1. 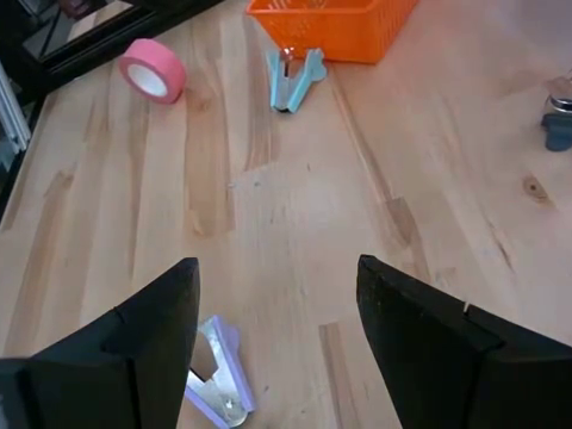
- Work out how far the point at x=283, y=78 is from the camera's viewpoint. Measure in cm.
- 32 centimetres
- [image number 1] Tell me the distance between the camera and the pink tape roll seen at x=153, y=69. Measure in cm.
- 35 centimetres
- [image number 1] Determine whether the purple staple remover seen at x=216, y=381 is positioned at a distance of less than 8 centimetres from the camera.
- nope
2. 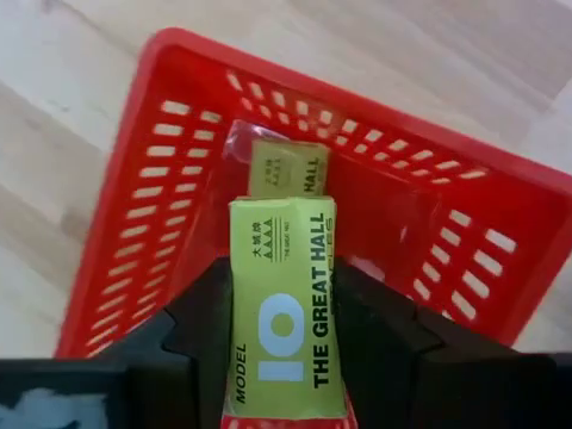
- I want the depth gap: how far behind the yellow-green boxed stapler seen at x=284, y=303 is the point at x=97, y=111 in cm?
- 7 centimetres
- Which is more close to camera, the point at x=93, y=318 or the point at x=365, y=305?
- the point at x=365, y=305
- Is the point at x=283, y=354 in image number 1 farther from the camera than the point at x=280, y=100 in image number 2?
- yep
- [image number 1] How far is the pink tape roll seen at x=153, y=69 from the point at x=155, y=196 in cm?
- 12 centimetres
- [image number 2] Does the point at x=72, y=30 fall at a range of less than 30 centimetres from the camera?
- yep
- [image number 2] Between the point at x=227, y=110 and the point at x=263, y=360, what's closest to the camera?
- the point at x=263, y=360
